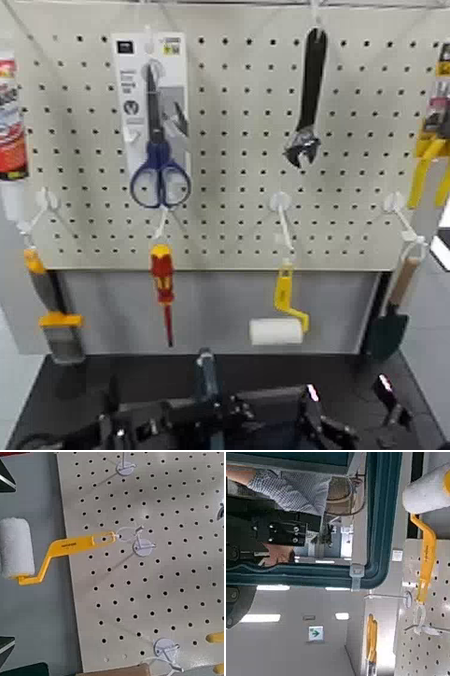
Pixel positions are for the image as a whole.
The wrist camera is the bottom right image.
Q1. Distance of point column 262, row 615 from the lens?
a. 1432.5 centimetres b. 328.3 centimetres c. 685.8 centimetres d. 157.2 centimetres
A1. b

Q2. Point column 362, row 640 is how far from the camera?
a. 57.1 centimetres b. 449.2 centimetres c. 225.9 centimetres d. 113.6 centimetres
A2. c

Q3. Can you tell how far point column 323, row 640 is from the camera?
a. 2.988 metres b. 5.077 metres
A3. a

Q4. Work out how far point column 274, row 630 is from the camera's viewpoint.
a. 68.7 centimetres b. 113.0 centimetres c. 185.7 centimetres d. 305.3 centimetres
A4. d

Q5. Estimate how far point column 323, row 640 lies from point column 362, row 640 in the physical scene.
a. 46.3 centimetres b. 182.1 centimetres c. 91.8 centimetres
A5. c

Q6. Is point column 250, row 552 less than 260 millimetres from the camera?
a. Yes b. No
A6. a

